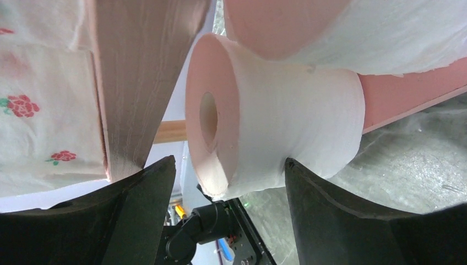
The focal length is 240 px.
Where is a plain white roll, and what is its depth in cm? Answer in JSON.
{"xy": [273, 111], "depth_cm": 12.8}
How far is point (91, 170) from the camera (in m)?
0.119
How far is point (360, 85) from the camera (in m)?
0.168
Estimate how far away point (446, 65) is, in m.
0.125
